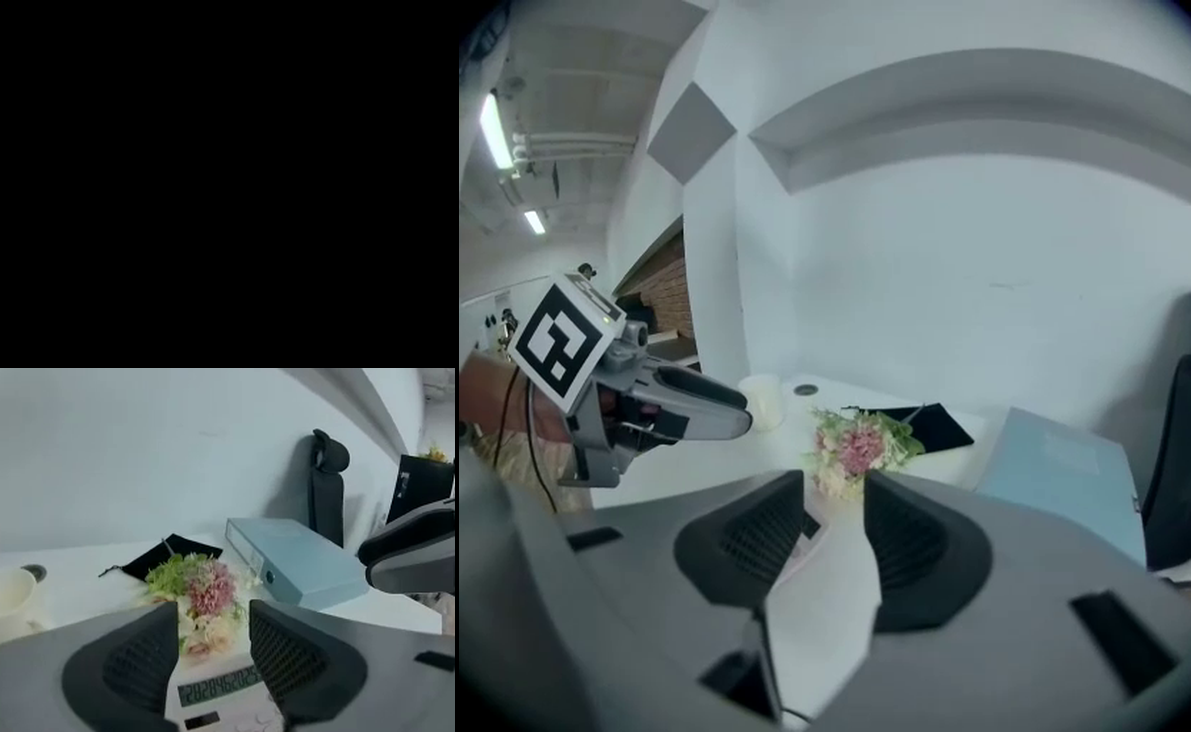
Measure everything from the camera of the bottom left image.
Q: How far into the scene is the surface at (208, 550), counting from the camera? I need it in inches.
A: 19.4 in
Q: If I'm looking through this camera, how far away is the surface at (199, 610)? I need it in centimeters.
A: 24.1 cm
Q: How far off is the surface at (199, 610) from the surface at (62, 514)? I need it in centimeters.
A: 39.1 cm
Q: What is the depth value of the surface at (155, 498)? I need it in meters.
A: 0.492 m
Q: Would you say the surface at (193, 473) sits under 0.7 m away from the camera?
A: yes
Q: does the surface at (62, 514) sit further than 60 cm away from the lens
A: no
